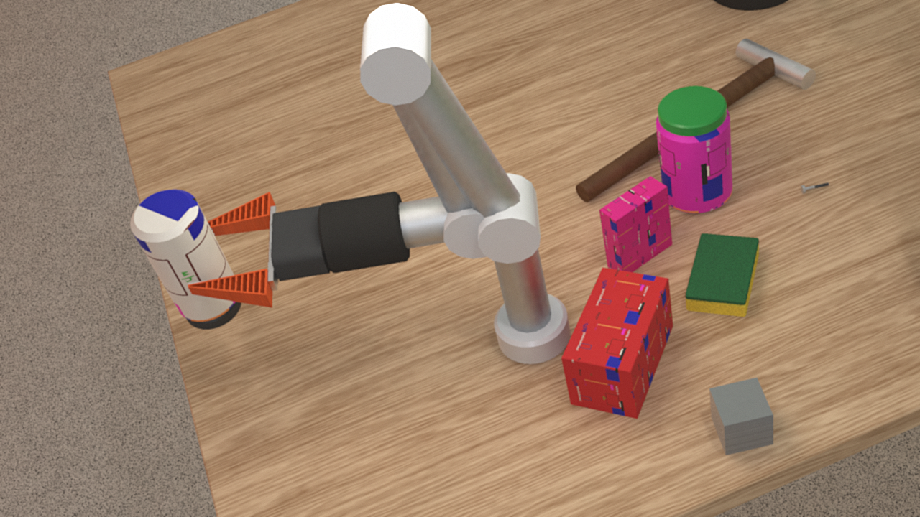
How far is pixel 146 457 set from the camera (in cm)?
230.8

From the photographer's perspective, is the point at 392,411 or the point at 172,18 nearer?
the point at 392,411

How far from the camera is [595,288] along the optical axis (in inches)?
46.08

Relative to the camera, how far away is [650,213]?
4.076 feet

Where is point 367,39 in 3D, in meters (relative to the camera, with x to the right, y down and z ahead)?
(-0.078, -0.185, 0.965)

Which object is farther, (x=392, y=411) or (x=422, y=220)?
(x=392, y=411)

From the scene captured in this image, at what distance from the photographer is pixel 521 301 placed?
1.165 meters

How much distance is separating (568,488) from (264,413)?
0.349m

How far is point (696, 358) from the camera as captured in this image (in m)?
1.176

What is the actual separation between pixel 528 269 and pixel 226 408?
37.5 cm

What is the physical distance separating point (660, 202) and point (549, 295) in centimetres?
15.8

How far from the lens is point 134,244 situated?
279.6 centimetres

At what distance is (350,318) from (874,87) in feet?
2.316

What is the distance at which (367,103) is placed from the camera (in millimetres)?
1606

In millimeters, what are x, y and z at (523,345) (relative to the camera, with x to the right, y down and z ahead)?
(66, 90, 1191)

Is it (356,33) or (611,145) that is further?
(356,33)

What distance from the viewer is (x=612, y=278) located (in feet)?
3.856

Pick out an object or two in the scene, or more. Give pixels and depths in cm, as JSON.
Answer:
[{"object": "block", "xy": [742, 416], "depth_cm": 106.0}, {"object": "box", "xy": [618, 342], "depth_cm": 111.4}]
